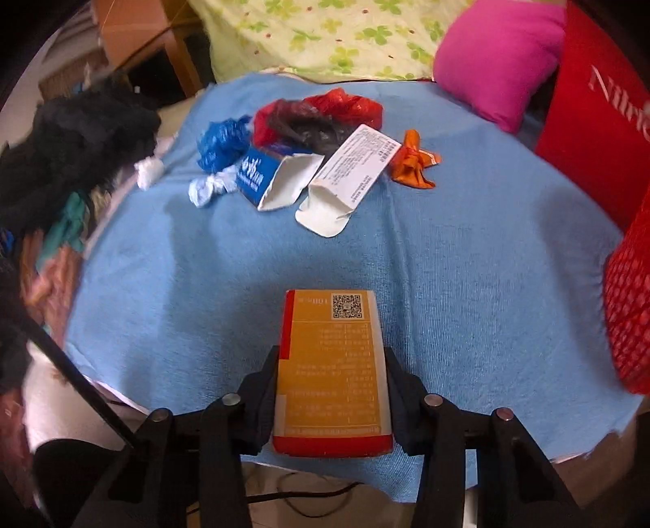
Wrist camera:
[request] does the blue blanket at (x=447, y=252) sit closer to the lens than the orange carton at (x=331, y=366) does
Answer yes or no.
[reply] no
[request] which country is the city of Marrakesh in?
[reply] Marrakesh is in Morocco.
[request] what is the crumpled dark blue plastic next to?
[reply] It's next to the red and black plastic bundle, at the far end of the blue cloth.
[request] Can you tell how far the spot at pixel (x=174, y=220) is from the camera?
[reply] I'd say 27 cm.
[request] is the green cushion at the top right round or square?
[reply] The cushion at the top right is bright pink, not green, and it looks squarish with rounded corners.
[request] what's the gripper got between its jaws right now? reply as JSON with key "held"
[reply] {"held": "orange and red box"}
